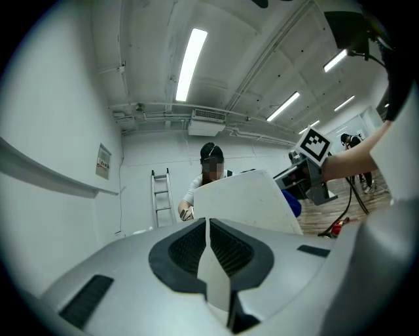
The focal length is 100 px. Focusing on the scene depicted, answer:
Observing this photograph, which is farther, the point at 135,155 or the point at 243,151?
the point at 243,151

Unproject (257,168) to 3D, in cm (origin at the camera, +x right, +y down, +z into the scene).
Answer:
(178.3, -5.5, 343.0)

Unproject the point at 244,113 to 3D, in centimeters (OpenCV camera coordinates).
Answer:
(129.1, -198.7, 317.0)

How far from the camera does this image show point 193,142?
2.813m

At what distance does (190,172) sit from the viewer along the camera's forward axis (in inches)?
98.44

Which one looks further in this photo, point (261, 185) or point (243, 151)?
point (243, 151)

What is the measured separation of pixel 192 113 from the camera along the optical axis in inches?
84.76

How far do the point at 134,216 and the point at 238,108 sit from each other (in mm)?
4147

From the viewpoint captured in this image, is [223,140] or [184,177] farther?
[223,140]

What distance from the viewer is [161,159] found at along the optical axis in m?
2.345

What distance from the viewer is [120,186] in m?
1.777

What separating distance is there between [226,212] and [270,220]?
5.1 cm

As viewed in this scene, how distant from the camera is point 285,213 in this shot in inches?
3.77

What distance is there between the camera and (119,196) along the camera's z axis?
1688 millimetres

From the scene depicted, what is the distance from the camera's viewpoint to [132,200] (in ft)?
5.966

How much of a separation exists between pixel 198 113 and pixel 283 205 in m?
2.458

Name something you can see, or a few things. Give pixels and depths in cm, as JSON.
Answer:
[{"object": "shade", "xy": [242, 200], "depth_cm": 10.7}]

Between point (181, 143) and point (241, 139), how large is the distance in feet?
7.457
